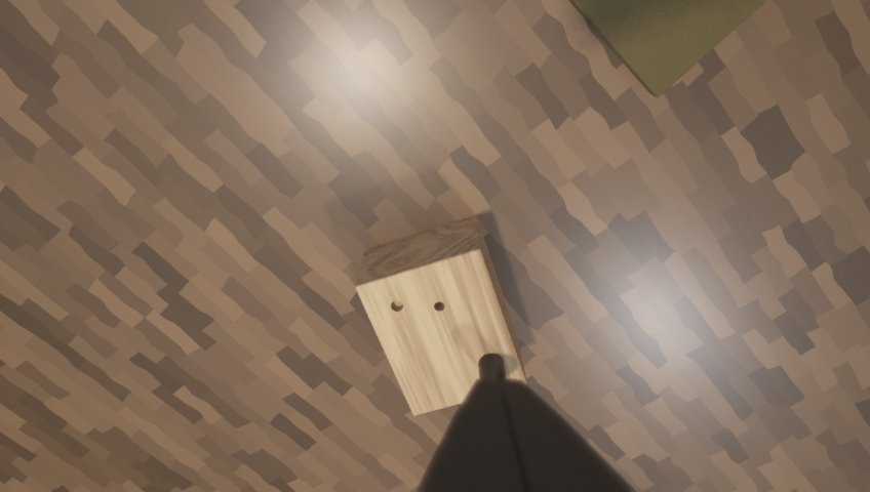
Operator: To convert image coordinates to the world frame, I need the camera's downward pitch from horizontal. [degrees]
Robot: 65
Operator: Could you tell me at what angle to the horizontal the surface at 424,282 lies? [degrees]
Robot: 0
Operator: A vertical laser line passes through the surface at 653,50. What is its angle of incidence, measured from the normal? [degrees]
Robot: 0
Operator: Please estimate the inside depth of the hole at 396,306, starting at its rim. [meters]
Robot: 0.006
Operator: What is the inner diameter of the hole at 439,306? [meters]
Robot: 0.006
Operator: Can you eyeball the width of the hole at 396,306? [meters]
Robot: 0.007
